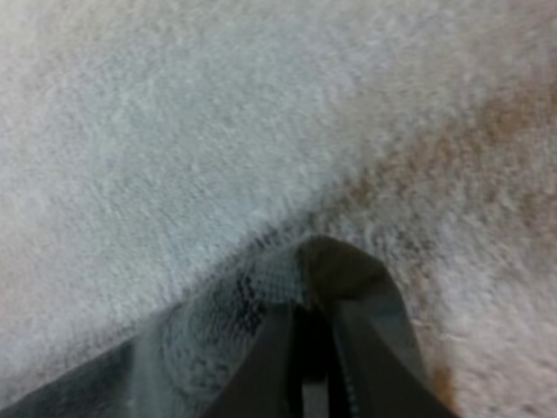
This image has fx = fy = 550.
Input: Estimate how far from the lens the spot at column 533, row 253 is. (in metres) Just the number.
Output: 0.175
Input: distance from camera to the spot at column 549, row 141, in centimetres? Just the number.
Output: 17.2
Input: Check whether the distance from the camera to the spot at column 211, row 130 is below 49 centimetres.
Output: Yes
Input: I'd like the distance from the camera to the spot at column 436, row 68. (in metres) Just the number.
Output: 0.190
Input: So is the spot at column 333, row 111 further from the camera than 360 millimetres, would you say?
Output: No
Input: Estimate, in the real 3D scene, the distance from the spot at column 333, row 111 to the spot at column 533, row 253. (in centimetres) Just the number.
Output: 8.7
